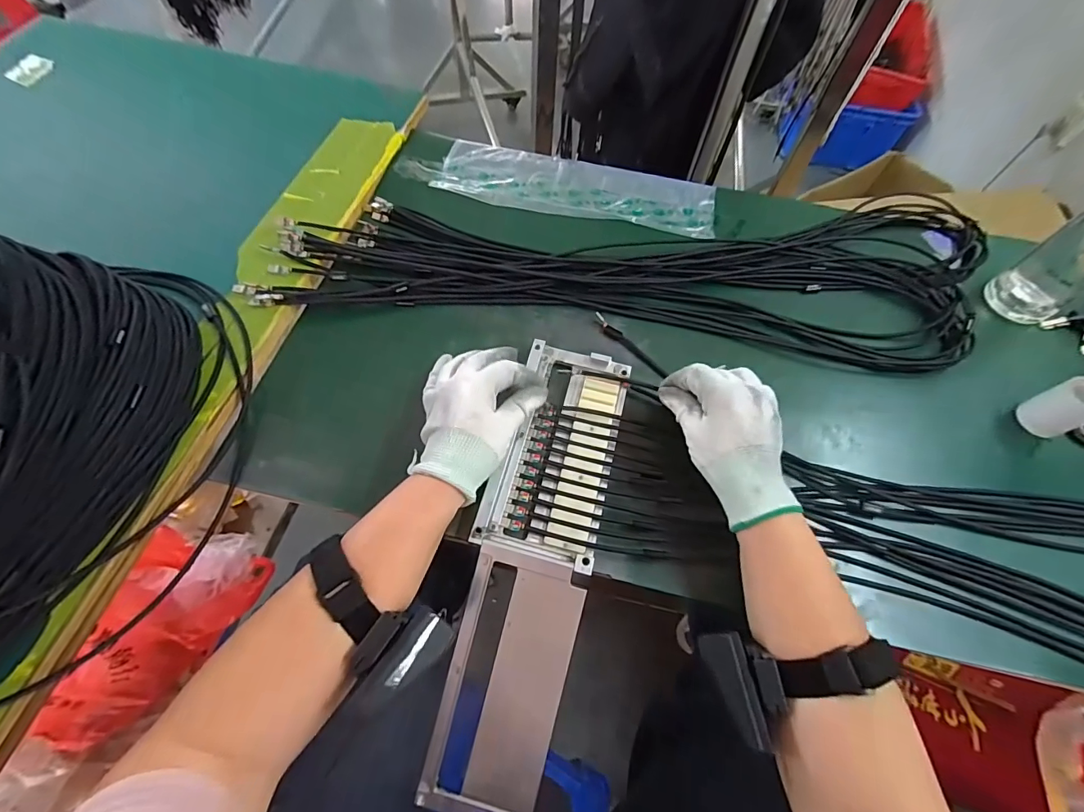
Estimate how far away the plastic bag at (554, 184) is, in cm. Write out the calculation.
Edge pixels: (399, 160), (715, 217)
Actual span ≈ 40.5 cm
Span in the image = √((715 - 399)² + (217 - 160)²) = 321 px
Focal length ≈ 460 px
Depth = focal length · actual span / span in the image = 460 · 40.5 / 321 = 58.0 cm
